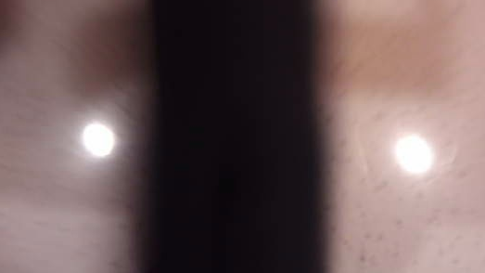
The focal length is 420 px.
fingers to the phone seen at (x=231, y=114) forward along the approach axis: 2.7 cm
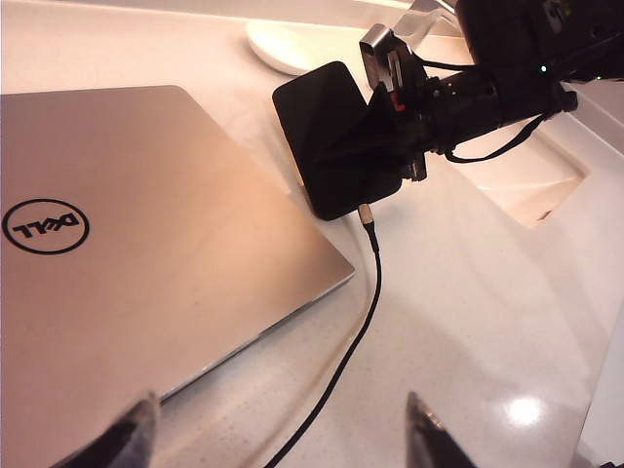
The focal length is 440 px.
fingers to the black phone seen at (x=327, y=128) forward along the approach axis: 32.3 cm
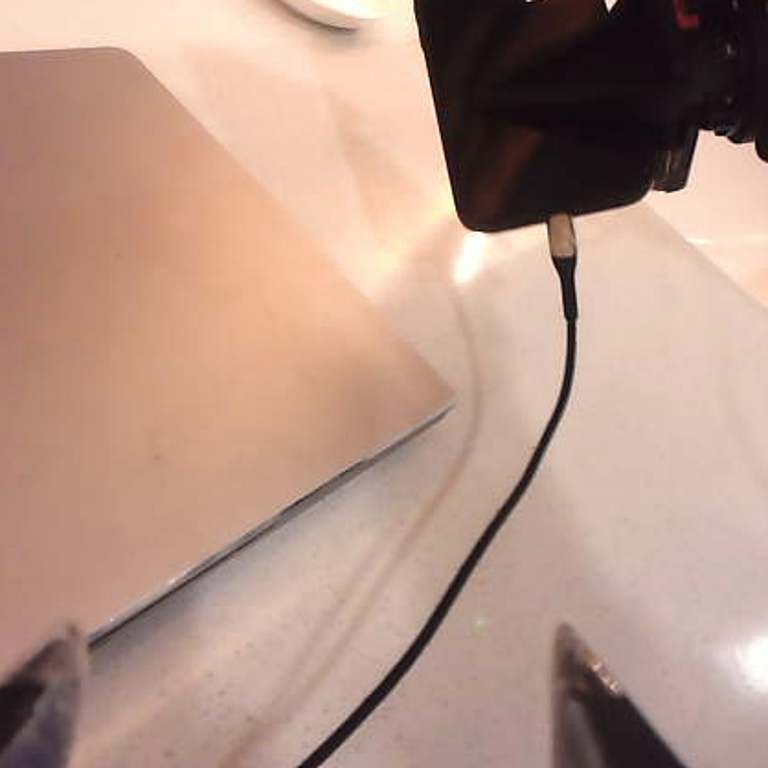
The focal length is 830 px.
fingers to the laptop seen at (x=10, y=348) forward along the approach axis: 15.2 cm
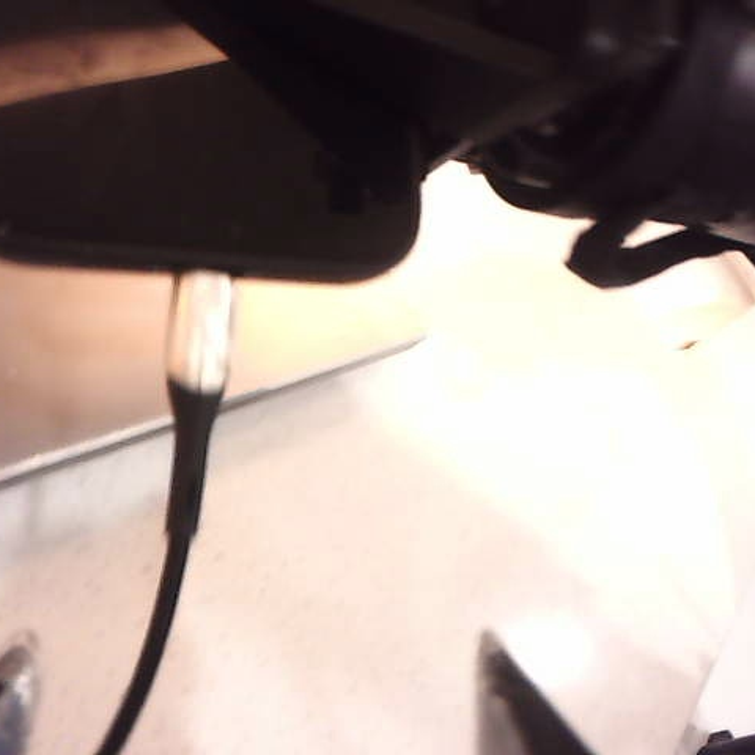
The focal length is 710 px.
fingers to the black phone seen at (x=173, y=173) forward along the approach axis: 4.3 cm
